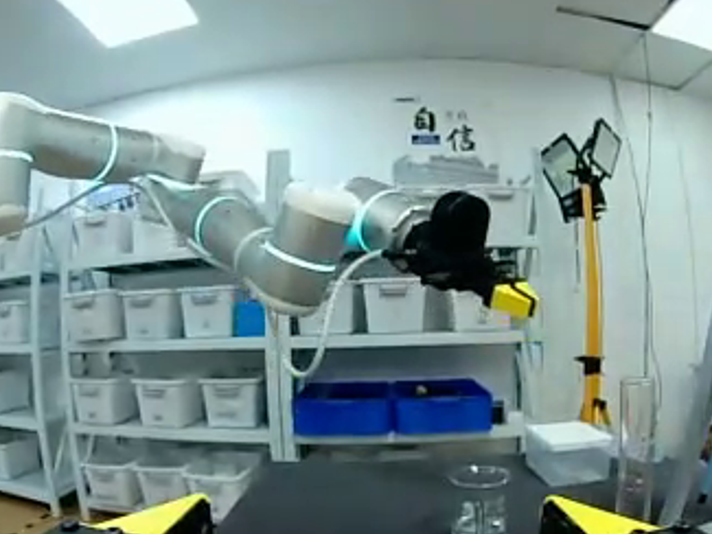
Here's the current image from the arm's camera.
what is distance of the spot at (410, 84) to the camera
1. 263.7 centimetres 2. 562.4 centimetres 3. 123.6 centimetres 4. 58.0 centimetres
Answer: 1
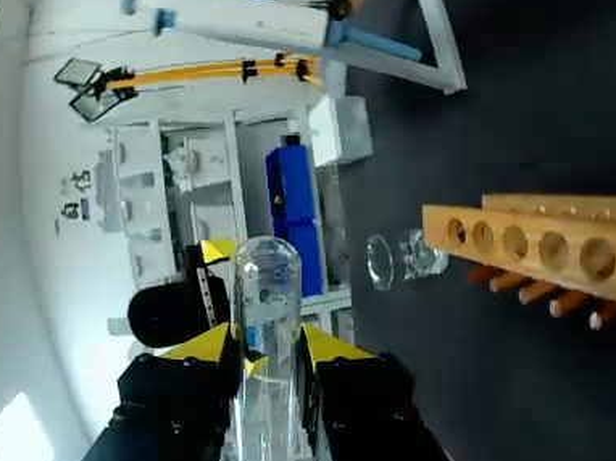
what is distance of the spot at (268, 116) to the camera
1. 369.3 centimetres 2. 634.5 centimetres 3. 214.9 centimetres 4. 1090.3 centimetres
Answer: 3
